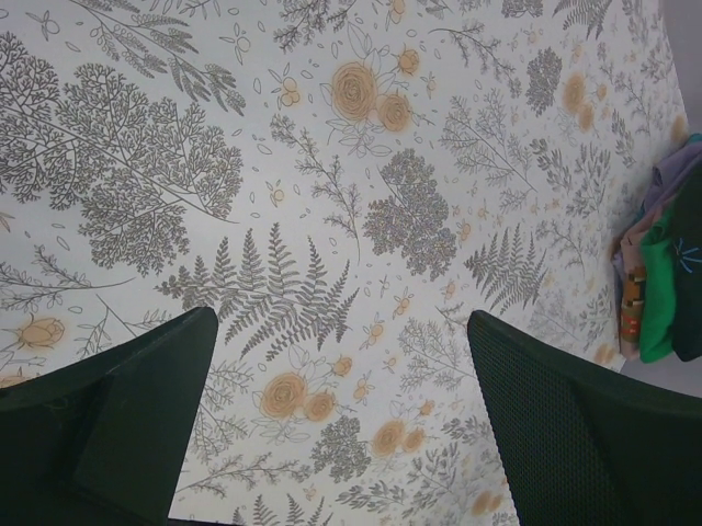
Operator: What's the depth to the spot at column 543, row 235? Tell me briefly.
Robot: Approximately 49.2 cm.
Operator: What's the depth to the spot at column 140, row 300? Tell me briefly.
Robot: Approximately 26.1 cm.
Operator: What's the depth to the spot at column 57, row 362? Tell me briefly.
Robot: Approximately 24.3 cm.
